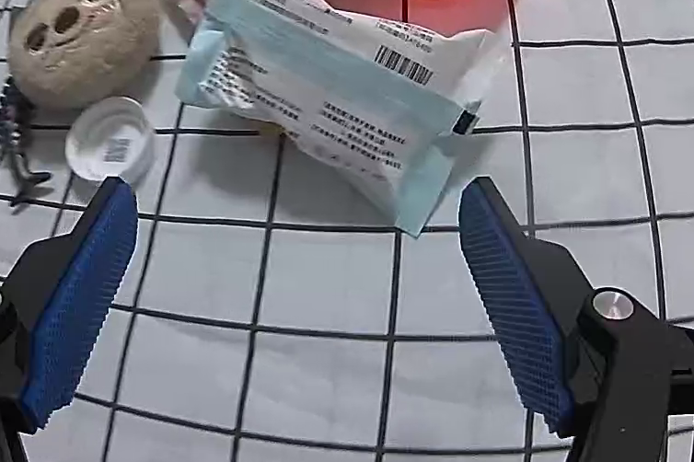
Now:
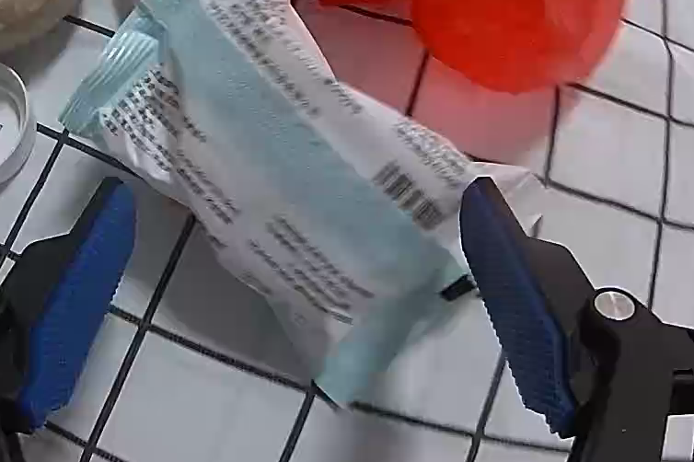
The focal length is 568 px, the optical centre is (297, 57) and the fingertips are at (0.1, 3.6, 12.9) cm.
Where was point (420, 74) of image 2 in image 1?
[404, 3]
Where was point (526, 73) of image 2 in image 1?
out of view
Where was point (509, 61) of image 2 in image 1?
out of view
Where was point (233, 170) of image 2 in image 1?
[288, 82]
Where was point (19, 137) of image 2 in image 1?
[145, 142]
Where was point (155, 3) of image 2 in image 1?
[213, 8]
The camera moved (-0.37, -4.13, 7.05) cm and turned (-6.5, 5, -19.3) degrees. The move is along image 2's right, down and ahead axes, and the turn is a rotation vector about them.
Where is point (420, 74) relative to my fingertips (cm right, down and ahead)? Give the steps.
Same point in image 1: (404, 3)
Lens distortion: small
Corrected for the turn = (404, 3) rotated by (6.5, -5, 19.3) degrees = (378, -30)
Shift in y = -30 - 74 = -104 px
Pixels from centre = -30 - 57 = -87 px
Depth = (focal length * move down - pixels from centre * move ahead) / shift = (568 * (-4.13) - (-87) * 7.05) / (-104) = (-2345.84 - (-613.35)) / (-104) = -1732.49 / (-104) = 16.7 cm
Right of the camera = (x - centre x) * depth / focal length = (420 - 297) * 16.7 / 568 = 3.6 cm
Down from the camera = (y - centre y) * depth / focal length = (74 - 57) * 16.7 / 568 = 0.5 cm
Offset = (right, down, depth) - fingertips = (3.6, 0.5, 16.7) - (0.1, 3.6, 12.9) = (3.5, -3.1, 3.8) cm
Is that point where the fingertips would close? no
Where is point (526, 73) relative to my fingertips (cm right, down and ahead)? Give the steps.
Same point in image 1: out of view, so can't triangulate
Depth by eye ≈ 14.8 cm
Right of the camera ≈ 6.3 cm
Down from the camera ≈ 0.4 cm
Offset = (right, down, depth) - fingertips = (6.3, 0.4, 14.8) - (0.1, 3.6, 12.9) = (6.2, -3.2, 1.9) cm
Is that point where the fingertips would close? no
